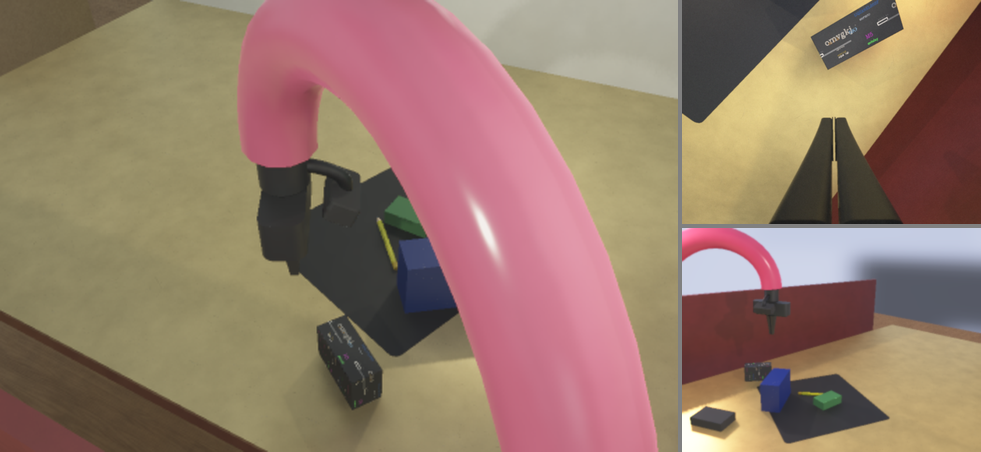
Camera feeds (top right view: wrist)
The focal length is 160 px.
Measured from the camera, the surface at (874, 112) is 26.1 centimetres away.
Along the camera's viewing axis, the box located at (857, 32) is 16.4 centimetres out.
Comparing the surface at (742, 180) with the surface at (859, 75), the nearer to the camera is the surface at (859, 75).
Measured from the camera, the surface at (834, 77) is 23.6 centimetres away.
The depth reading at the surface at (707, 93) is 24.2 centimetres.
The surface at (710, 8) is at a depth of 19.8 centimetres.
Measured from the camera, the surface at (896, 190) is 38.7 centimetres away.
